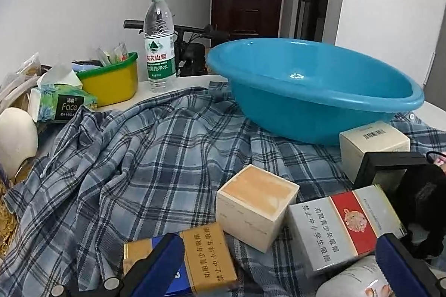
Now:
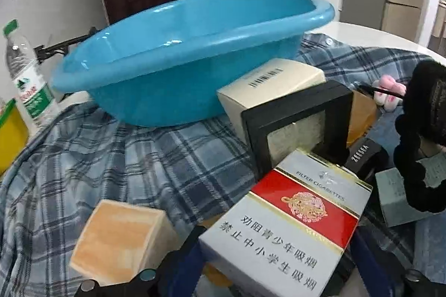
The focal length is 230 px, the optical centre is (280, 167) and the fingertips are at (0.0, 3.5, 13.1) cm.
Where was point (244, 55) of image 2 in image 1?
[361, 113]
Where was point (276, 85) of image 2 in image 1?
[380, 141]
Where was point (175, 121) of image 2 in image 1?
[294, 137]
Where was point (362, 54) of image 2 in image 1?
[433, 134]
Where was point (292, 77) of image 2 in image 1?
[390, 139]
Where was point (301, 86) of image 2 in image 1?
[395, 146]
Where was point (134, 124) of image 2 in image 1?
[261, 126]
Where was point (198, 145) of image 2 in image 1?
[310, 160]
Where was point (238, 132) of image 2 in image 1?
[347, 163]
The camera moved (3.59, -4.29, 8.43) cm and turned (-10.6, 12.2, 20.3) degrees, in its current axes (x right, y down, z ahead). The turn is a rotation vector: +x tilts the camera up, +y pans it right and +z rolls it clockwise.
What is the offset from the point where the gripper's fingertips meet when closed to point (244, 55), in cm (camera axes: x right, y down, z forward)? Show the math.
Match in image 1: (361, 113)
Lens distortion: too large to triangulate
Depth by eye ≈ 14.9 cm
Right of the camera ≈ -2.6 cm
Down from the camera ≈ -8.1 cm
From the fingertips = (right, down, depth) − fingertips = (-2.6, -8.1, 14.9) − (0.0, 3.5, 13.1) = (-2.6, -11.6, 1.8) cm
Would the fingertips close on that exact spot? no
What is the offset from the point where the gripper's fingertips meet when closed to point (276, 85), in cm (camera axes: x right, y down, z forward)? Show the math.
Match in image 1: (380, 141)
Lens distortion: too large to triangulate
Depth by eye ≈ 14.3 cm
Right of the camera ≈ -0.2 cm
Down from the camera ≈ -5.4 cm
From the fingertips = (right, down, depth) − fingertips = (-0.2, -5.4, 14.3) − (0.0, 3.5, 13.1) = (-0.2, -8.9, 1.2) cm
Would the fingertips close on that exact spot? no
